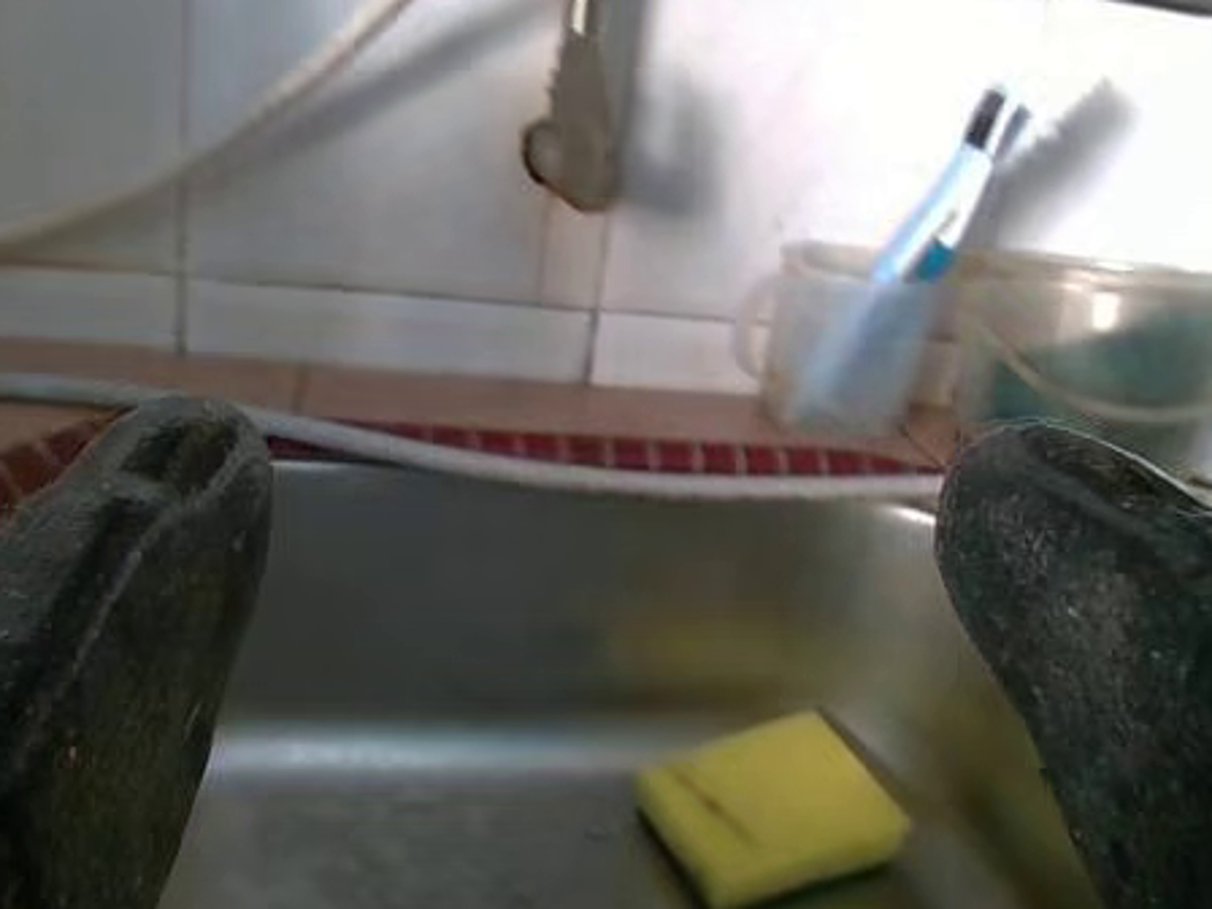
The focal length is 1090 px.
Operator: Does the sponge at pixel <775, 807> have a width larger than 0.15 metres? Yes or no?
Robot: no
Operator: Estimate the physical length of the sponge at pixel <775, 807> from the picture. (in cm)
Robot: 9.9
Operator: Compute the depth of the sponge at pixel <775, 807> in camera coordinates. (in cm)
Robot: 45.3
